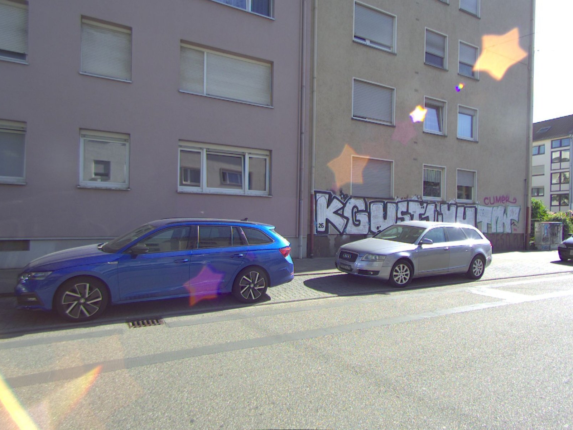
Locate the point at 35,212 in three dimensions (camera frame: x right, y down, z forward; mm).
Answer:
(-6042, -66, 8611)

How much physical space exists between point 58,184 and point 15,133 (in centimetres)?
155

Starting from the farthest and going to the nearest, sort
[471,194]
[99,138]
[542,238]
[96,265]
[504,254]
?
[542,238] → [471,194] → [504,254] → [99,138] → [96,265]

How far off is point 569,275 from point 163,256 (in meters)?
10.9

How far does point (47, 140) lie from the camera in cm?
870

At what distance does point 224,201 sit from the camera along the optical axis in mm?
10711

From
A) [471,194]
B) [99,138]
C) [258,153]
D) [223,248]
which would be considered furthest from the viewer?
[471,194]

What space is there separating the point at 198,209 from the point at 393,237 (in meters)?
5.55

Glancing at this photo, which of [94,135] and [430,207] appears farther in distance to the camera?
[430,207]

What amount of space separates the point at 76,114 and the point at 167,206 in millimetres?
3103

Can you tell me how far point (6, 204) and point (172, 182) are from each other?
12.4 feet

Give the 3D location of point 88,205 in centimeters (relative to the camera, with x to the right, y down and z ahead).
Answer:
(-504, -23, 911)

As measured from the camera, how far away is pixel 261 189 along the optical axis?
454 inches

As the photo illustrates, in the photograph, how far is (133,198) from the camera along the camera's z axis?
960 cm

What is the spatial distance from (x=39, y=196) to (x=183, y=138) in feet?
12.6

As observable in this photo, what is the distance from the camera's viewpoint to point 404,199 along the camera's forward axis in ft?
46.6

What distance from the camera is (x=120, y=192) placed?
31.0ft

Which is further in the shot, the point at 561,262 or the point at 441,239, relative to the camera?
the point at 561,262

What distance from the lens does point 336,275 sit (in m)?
8.95

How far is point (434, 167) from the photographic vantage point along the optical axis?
15.3 metres

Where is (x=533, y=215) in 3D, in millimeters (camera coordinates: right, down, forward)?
(14484, 30, 20358)

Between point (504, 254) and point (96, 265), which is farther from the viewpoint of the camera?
point (504, 254)

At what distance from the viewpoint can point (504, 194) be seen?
678 inches
